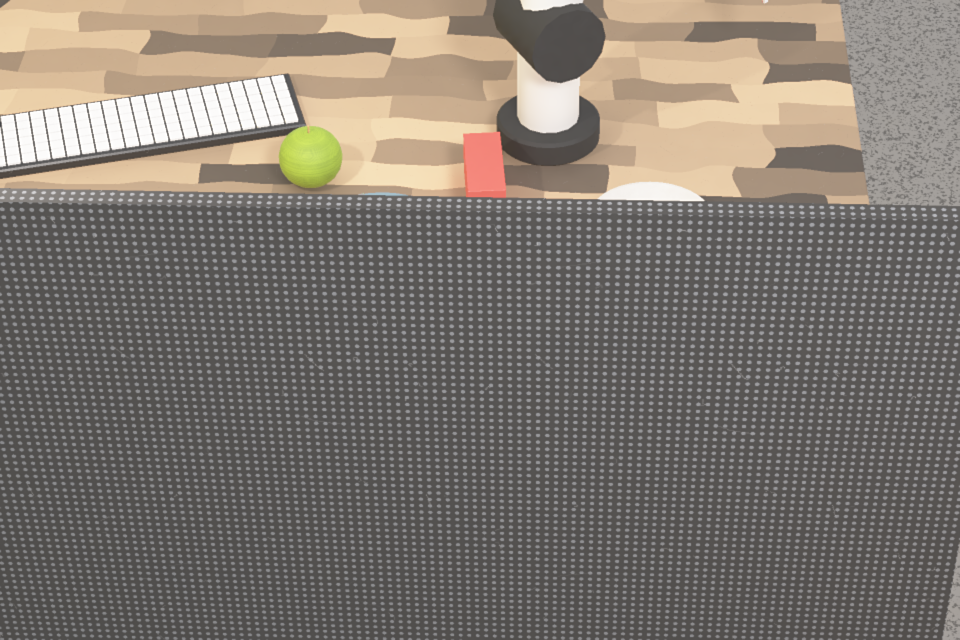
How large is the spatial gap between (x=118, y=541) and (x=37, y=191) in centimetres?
41.3

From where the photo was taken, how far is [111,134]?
282.4cm

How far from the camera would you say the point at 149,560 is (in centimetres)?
214.6

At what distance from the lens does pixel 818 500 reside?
6.718ft

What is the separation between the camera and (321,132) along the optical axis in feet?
8.936

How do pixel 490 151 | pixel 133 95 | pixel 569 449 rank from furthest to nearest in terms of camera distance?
pixel 133 95, pixel 490 151, pixel 569 449

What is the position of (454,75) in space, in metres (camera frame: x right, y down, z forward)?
(-0.035, -0.333, 2.952)

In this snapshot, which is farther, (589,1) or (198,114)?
(589,1)

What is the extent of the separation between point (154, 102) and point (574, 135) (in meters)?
0.565

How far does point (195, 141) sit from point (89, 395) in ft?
2.822

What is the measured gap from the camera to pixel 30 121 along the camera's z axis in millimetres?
2856

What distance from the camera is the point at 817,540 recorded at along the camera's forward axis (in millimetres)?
2081

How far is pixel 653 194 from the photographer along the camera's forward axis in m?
2.706

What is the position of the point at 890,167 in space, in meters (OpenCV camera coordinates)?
(0.801, -0.298, 4.234)

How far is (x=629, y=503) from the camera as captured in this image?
2063mm

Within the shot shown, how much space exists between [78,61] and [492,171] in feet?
2.211

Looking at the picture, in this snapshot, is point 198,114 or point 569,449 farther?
point 198,114
